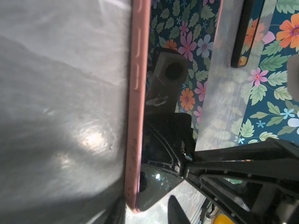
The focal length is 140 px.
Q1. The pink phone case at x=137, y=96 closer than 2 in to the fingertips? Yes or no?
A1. no

